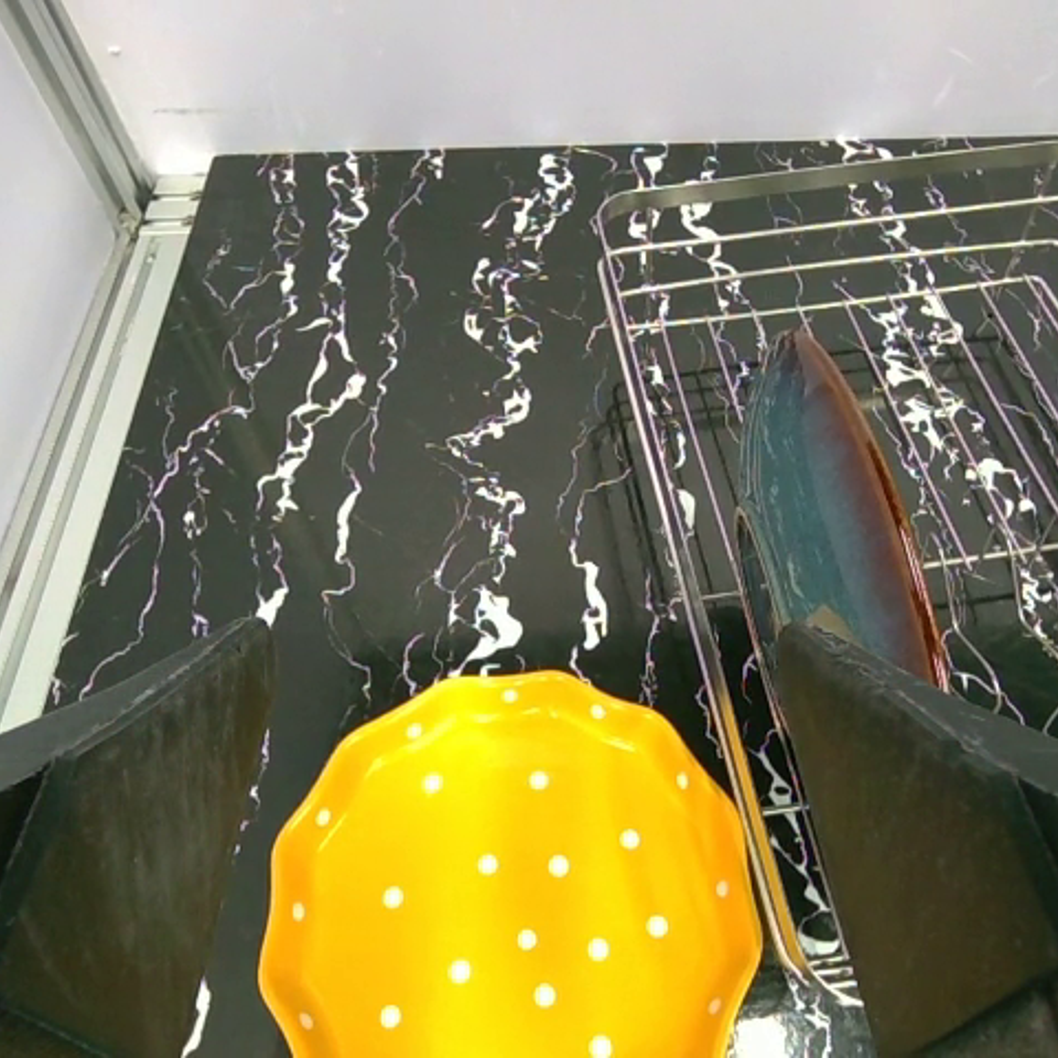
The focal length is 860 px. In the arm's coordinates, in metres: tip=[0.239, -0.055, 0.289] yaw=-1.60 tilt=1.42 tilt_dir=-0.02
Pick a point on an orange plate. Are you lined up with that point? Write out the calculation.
Orange plate: pixel (508, 871)
Spot straight below the gripper: (554, 891)
Gap right in the image ≈ -0.019 m
Gap up in the image ≈ 0.007 m
Image right, in the arm's axes = (cos(yaw), sin(yaw)) = (cos(-1.60), sin(-1.60)) = (-0.029, -1.000)
Image up, in the arm's axes = (-sin(yaw), cos(yaw)) = (1.000, -0.029)
Move = gap right × image right + gap up × image up = -0.019 × (-0.029, -1.000) + 0.007 × (1.000, -0.029) = (0.008, 0.019) m
Target = tip + move = (0.239, -0.055) + (0.008, 0.019) = (0.247, -0.036) m
Length of the move = √(0.008² + 0.019²) = 0.021 m
Lined up (within 0.02 m)? 0.021 ≥ 0.02, so no
